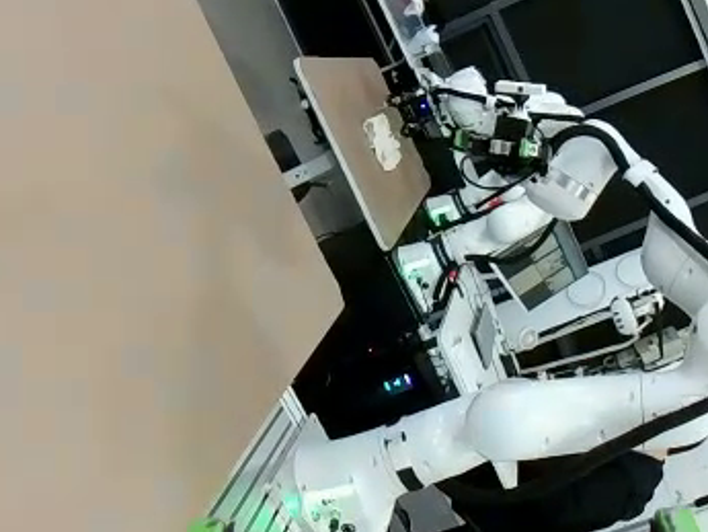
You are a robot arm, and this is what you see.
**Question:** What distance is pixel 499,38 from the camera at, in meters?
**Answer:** 4.436 m

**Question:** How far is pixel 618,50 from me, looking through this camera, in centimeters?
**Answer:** 433.5 cm

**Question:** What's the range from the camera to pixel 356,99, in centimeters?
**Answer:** 241.1 cm

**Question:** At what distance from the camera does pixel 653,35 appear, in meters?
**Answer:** 4.251 m

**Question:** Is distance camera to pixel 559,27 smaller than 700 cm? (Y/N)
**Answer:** Y

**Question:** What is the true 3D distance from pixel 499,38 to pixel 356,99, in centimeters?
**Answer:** 237.7 cm

